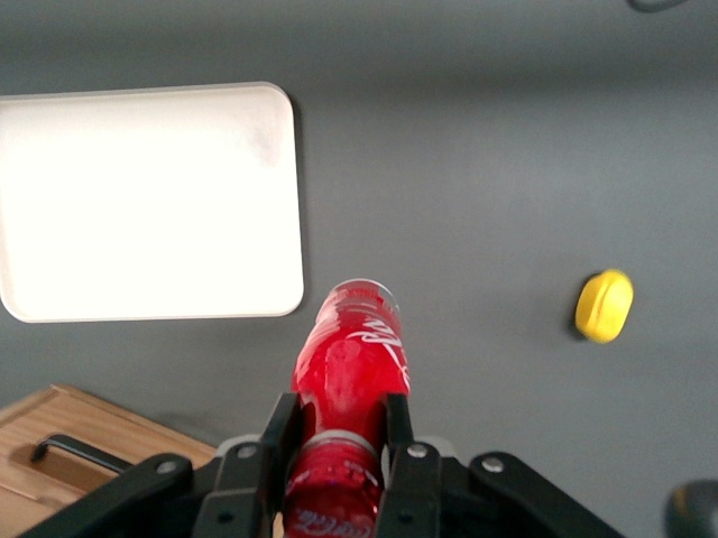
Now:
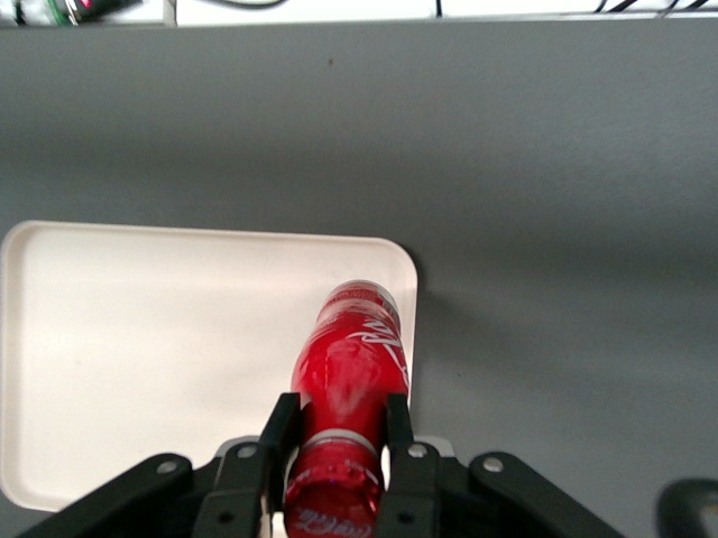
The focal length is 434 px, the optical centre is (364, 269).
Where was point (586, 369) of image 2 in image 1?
[416, 166]
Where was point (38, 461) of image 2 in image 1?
[28, 289]
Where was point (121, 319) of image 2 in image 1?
[77, 171]
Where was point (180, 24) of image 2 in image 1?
out of view
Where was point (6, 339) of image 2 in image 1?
out of view
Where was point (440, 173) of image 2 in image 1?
[302, 33]
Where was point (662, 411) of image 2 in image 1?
[468, 189]
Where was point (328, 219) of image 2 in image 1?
[225, 75]
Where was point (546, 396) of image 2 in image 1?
[392, 188]
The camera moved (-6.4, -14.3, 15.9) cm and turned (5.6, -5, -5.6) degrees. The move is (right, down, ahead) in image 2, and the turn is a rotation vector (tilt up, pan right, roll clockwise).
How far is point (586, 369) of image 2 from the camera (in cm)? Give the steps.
Same point in image 1: (416, 166)
Lens distortion: small
Without the rotation = (416, 166) rotated by (-5.6, 5, 5.6) degrees = (461, 216)
Shift in y = 216 - 369 = -153 px
Pixels from centre = 216 - 269 = -53 px
Depth = (focal length · move down - pixels from centre · move ahead) / shift = (434 · (-14.3) - (-53) · 15.9) / (-153) = (-6206.2 - (-842.7)) / (-153) = -5363.5 / (-153) = 35.1 cm
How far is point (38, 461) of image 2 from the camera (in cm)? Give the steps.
Same point in image 1: (28, 289)
Lens distortion: small
Without the rotation = (28, 289) rotated by (-5.6, 5, 5.6) degrees = (81, 300)
Shift in y = 300 - 461 = -161 px
Pixels from centre = 300 - 269 = 31 px
Depth = (focal length · move down - pixels from centre · move ahead) / shift = (434 · (-14.3) - 31 · 15.9) / (-161) = (-6206.2 - 492.9) / (-161) = -6699.1 / (-161) = 41.6 cm
